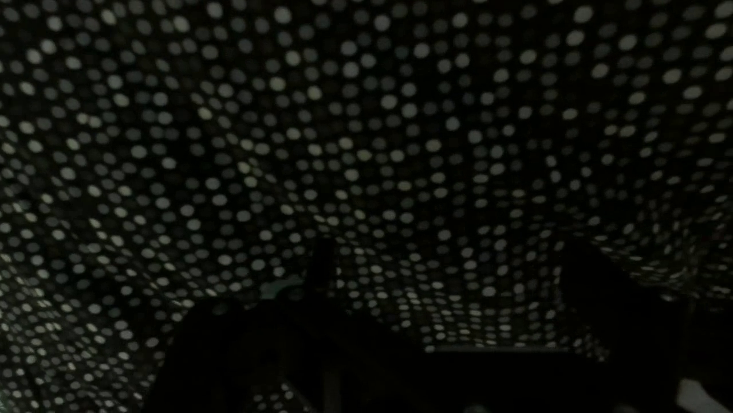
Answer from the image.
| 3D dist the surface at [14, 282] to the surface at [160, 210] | 88 mm. |
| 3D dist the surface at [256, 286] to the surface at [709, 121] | 183 mm. |
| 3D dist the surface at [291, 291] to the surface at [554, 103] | 107 mm. |
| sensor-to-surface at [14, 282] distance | 190 mm. |
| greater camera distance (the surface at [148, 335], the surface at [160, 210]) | The surface at [148, 335]. |
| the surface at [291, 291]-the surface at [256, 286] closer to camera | The surface at [291, 291]. |
